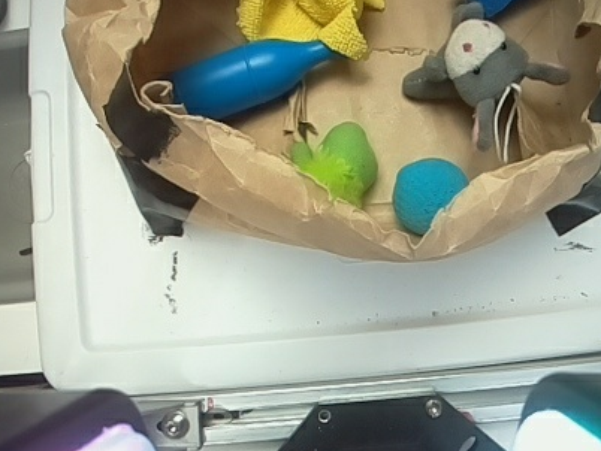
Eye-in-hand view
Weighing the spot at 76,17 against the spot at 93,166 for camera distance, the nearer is the spot at 76,17.
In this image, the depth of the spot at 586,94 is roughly 9.3 inches.
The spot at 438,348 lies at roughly 10.8 inches from the camera.
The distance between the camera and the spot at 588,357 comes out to 10.6 inches.
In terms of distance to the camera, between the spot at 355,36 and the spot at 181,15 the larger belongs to the spot at 181,15.
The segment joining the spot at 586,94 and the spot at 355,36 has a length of 4.7 inches.
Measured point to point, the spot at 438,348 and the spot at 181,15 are 10.0 inches apart.
